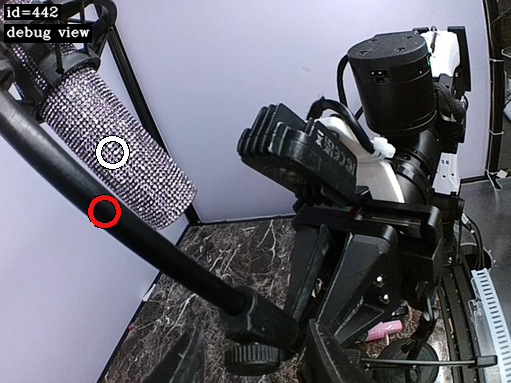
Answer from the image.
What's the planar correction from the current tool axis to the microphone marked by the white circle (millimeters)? left by 68 mm, up by 56 mm
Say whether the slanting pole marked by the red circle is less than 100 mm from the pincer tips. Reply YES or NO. YES
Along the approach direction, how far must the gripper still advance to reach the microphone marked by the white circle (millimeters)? 55 mm
